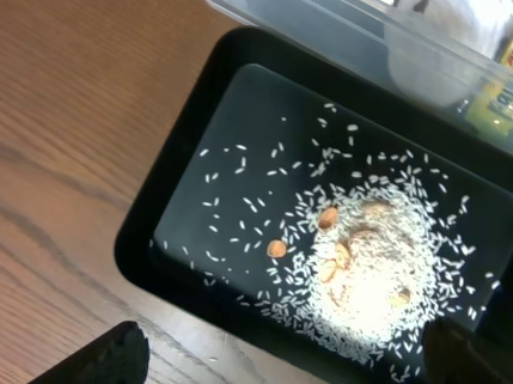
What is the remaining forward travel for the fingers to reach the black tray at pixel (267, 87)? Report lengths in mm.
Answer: 229 mm
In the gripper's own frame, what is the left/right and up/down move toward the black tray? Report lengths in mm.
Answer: left: 11 mm, up: 22 mm
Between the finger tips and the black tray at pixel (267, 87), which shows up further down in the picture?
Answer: the finger tips
